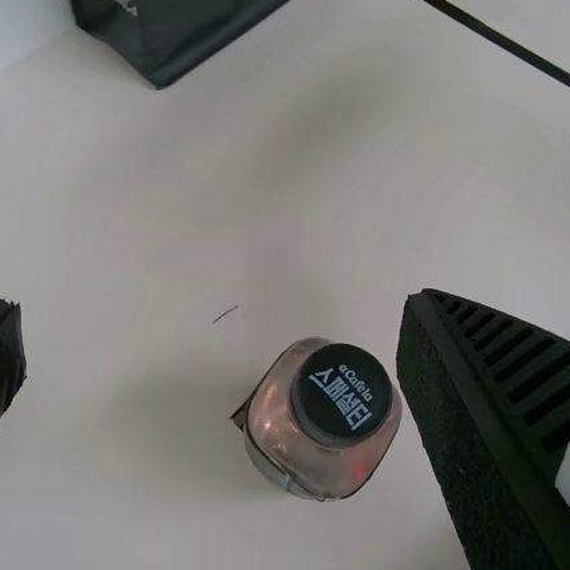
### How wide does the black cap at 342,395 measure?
Around 3.5 cm across.

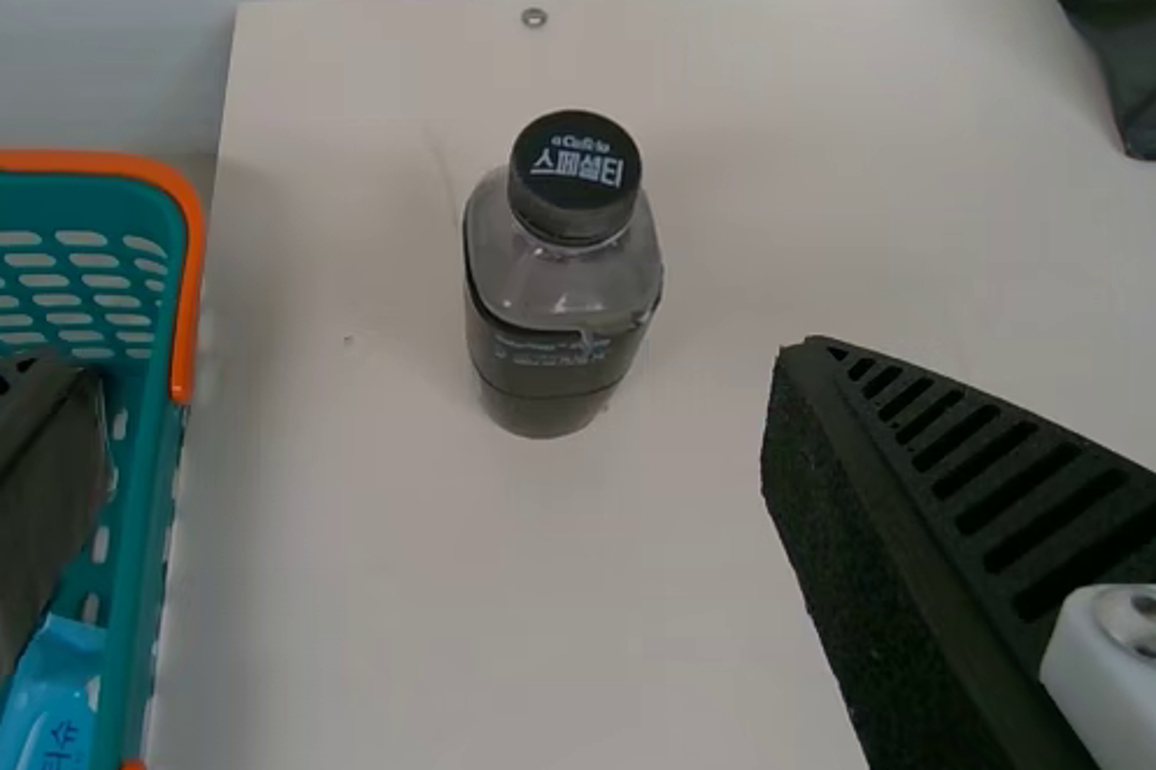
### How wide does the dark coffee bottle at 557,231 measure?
Around 6.4 cm across.

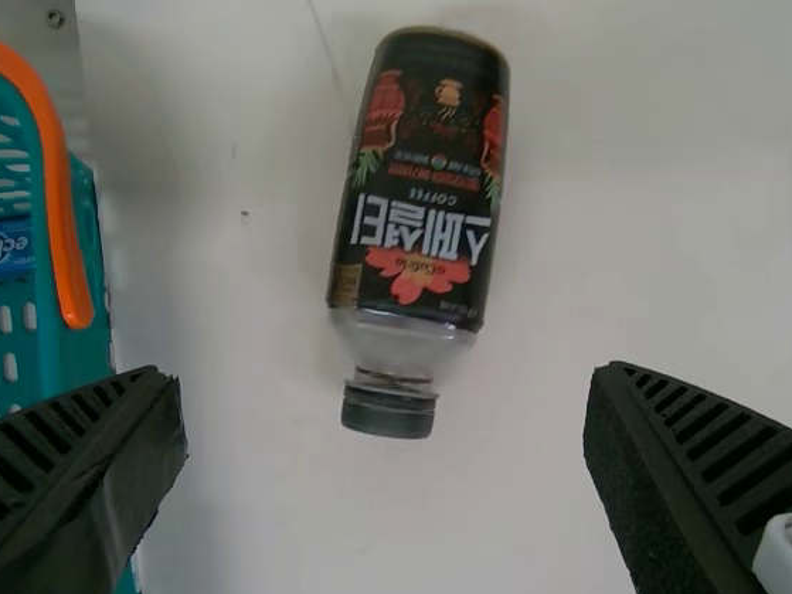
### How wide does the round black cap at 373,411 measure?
Around 1.8 cm across.

